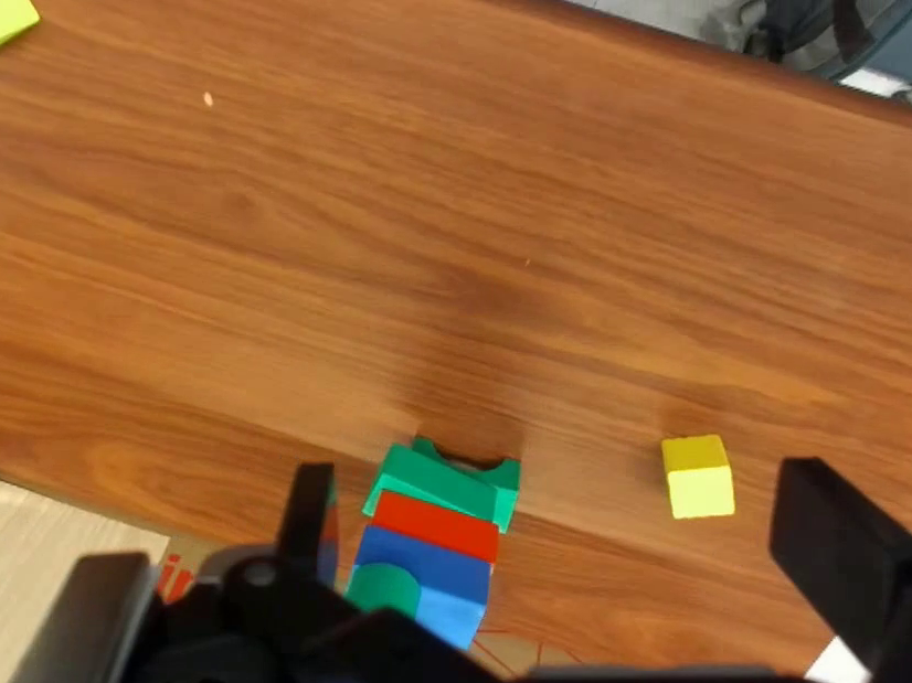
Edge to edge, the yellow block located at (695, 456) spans 3.0 cm.
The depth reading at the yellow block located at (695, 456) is 40.8 cm.
